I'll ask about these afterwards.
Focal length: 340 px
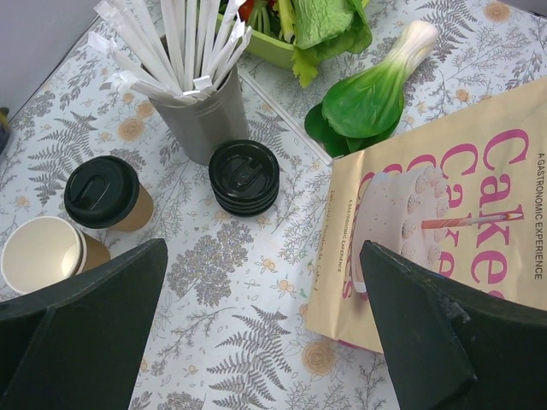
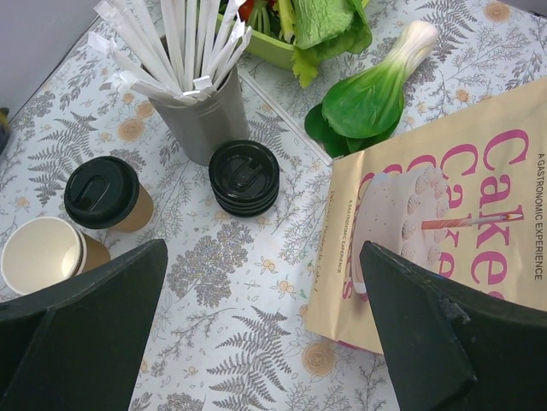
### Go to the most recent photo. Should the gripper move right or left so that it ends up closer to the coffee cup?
left

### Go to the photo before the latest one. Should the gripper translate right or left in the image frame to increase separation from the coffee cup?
right

